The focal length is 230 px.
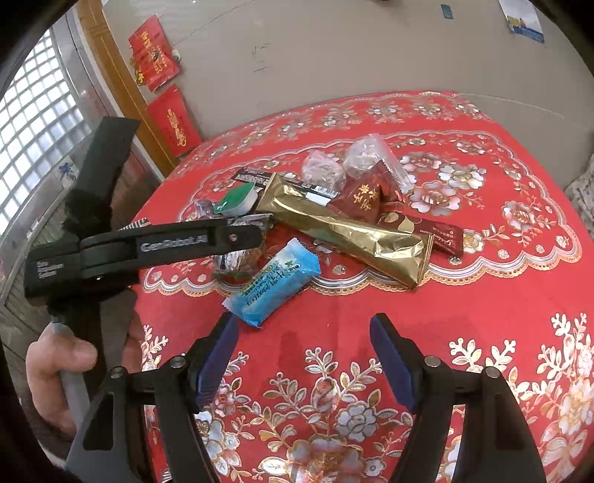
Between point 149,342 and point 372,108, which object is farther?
point 372,108

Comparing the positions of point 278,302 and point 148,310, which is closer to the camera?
point 278,302

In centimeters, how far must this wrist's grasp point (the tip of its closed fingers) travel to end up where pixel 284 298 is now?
5.6

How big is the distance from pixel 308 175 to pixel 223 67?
58.0 cm

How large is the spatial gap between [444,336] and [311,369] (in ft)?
0.319

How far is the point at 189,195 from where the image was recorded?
39.6cm

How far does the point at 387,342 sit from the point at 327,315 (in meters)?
0.081

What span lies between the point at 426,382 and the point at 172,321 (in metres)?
0.239

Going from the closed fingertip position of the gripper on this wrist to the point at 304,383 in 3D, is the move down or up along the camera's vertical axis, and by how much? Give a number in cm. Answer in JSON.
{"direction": "down", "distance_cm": 5.2}

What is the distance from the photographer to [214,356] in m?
0.082

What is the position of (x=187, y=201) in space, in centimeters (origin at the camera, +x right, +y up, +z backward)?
(-21.5, 10.1, -38.0)

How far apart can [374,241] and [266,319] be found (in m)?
0.107

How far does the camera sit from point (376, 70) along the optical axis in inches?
17.41

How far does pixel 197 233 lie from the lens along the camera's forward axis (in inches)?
4.37

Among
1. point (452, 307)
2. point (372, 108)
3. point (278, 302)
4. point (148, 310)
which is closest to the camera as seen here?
point (452, 307)

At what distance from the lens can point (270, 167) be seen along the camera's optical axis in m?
0.351

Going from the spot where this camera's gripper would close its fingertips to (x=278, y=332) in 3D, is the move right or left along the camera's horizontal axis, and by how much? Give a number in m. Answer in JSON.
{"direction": "left", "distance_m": 0.020}

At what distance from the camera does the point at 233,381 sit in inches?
6.12

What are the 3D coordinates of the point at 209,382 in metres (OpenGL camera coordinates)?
(-0.036, -0.048, -0.073)

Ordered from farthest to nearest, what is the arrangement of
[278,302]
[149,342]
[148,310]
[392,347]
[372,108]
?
[372,108]
[148,310]
[149,342]
[278,302]
[392,347]

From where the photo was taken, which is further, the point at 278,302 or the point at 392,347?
the point at 278,302

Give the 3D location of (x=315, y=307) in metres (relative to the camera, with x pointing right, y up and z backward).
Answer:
(0.010, -0.041, -0.177)

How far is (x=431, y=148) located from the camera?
0.865 ft

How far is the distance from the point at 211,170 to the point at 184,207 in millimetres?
121

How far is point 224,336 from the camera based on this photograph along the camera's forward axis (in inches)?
3.75

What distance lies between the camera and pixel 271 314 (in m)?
0.185

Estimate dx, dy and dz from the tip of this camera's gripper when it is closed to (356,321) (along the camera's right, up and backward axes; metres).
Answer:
(0.038, -0.012, -0.030)
